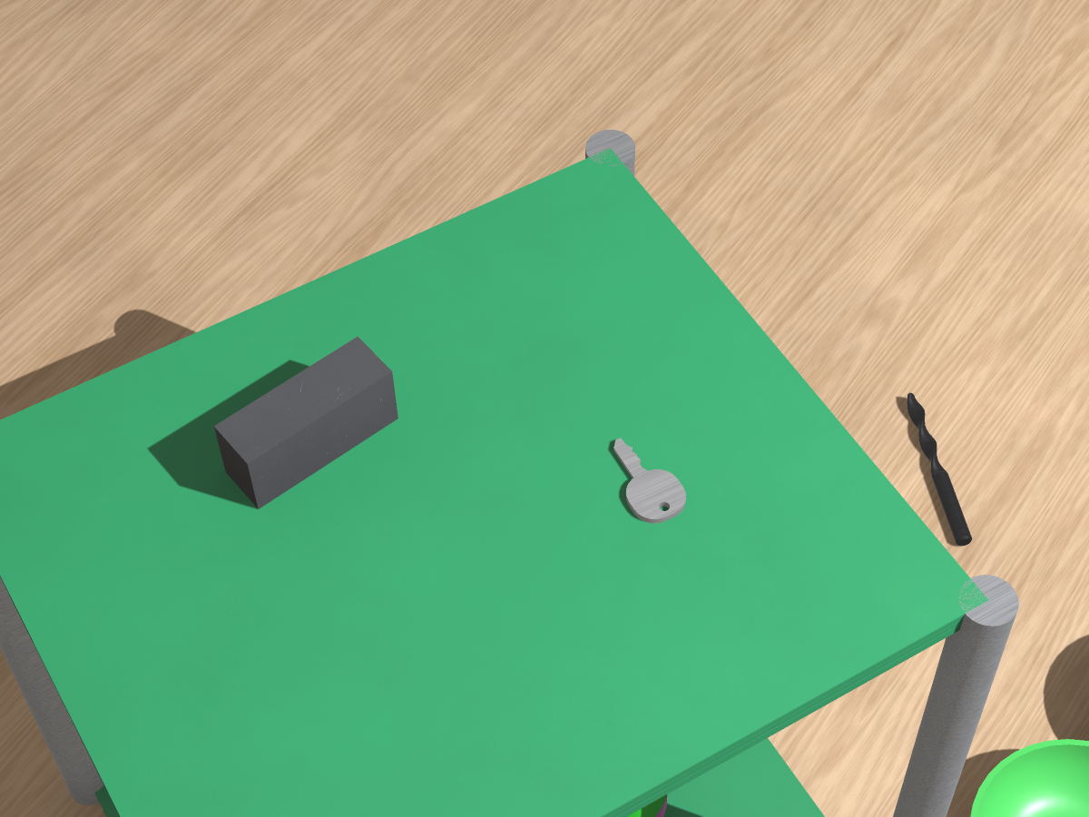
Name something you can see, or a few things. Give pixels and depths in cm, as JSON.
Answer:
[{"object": "block", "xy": [307, 422], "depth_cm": 74.5}]

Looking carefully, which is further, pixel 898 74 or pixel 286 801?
pixel 898 74

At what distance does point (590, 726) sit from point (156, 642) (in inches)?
6.34

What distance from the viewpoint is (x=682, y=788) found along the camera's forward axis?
100.3 cm

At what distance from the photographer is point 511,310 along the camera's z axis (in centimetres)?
81.4

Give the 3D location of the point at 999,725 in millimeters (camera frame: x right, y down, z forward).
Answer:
(236, 164, 1034)

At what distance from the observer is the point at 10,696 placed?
1.053 metres

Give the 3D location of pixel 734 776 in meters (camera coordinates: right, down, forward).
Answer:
(0.096, 0.185, 1.007)

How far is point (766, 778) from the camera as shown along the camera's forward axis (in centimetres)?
100.6

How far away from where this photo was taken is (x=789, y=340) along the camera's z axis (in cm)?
118.5

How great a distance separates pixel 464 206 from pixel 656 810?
1.438ft

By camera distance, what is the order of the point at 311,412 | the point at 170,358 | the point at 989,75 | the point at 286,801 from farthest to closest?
the point at 989,75
the point at 170,358
the point at 311,412
the point at 286,801

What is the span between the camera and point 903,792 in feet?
2.817

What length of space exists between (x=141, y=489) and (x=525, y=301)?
173mm

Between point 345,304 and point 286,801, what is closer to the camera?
point 286,801

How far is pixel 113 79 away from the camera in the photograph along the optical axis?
52.05 inches

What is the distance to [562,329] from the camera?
808 mm

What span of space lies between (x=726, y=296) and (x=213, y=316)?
18.62 inches
